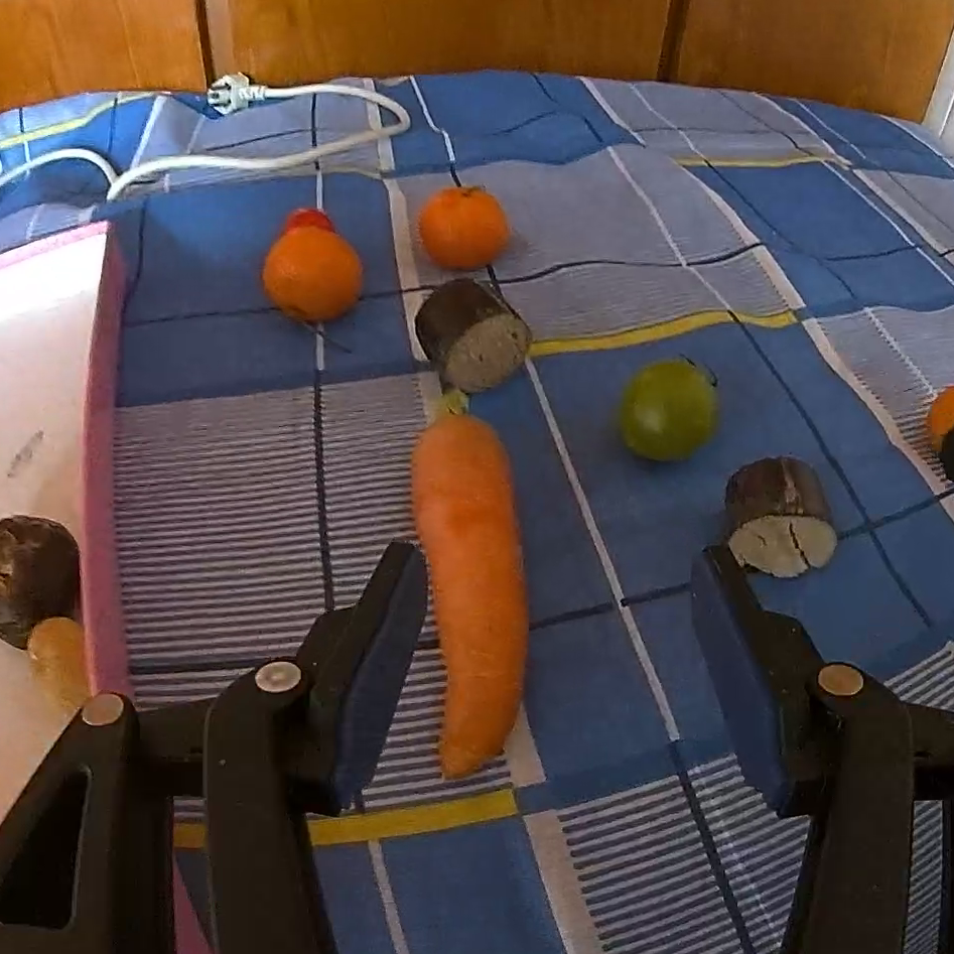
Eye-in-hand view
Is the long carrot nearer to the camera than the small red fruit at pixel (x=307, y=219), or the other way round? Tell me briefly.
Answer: The long carrot, I think.
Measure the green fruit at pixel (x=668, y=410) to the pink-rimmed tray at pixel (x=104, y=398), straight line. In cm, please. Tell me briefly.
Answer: About 19.1 cm, straight-line.
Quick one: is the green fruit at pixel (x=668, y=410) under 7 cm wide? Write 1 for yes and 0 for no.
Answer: 1
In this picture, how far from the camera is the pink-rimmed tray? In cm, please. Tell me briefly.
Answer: 17.3 cm from the camera.
